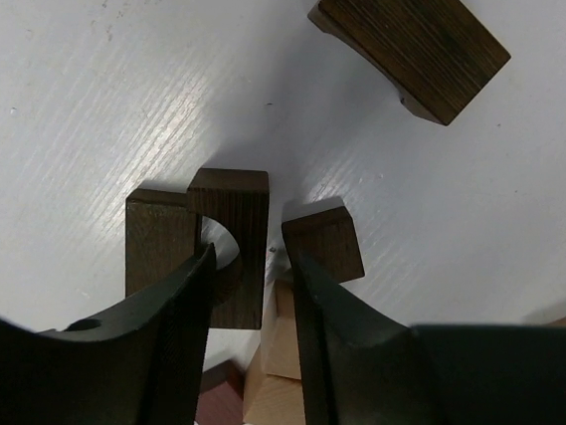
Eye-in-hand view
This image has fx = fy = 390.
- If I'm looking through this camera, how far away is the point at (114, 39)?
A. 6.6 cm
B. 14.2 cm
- B. 14.2 cm
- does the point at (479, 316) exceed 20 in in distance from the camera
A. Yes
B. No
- B. No
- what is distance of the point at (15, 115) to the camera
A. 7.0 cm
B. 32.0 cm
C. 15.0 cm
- C. 15.0 cm
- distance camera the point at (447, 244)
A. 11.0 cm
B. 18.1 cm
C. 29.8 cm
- B. 18.1 cm
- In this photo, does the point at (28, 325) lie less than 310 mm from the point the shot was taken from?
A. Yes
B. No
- A. Yes
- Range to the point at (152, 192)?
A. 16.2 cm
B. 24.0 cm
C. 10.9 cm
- A. 16.2 cm
